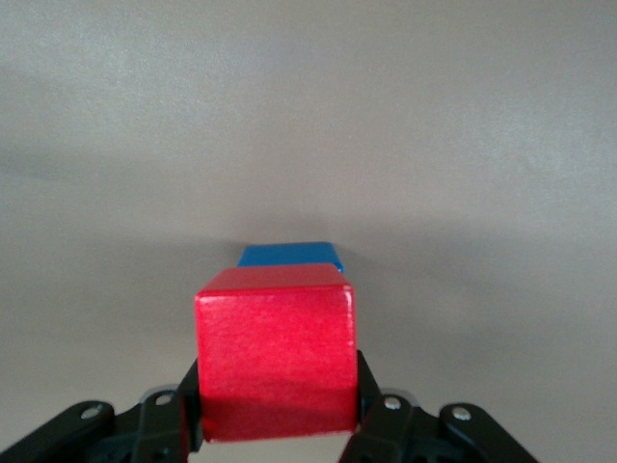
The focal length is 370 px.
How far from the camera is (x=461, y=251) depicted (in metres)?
0.22

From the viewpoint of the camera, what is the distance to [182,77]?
19.2 cm

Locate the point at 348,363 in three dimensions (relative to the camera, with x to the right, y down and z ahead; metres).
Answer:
(0.012, 0.042, 0.119)

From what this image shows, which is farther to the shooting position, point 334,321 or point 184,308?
point 184,308

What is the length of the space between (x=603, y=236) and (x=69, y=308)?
31.7cm

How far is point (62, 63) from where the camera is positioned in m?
0.19

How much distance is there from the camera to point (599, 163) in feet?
0.71

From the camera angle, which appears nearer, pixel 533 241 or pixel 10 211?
pixel 10 211

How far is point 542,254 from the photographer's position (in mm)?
224

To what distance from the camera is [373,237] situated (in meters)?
0.21

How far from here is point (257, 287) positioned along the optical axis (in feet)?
0.39

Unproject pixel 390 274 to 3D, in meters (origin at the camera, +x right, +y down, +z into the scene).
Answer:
(0.047, 0.024, 0.220)

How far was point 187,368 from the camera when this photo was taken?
0.730ft

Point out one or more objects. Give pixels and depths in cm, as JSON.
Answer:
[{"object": "grip", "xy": [280, 425], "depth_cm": 11.8}]

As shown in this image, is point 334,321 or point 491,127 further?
point 491,127

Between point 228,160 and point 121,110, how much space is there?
0.06 meters

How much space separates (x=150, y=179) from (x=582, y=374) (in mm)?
293

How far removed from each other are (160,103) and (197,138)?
2.5 centimetres
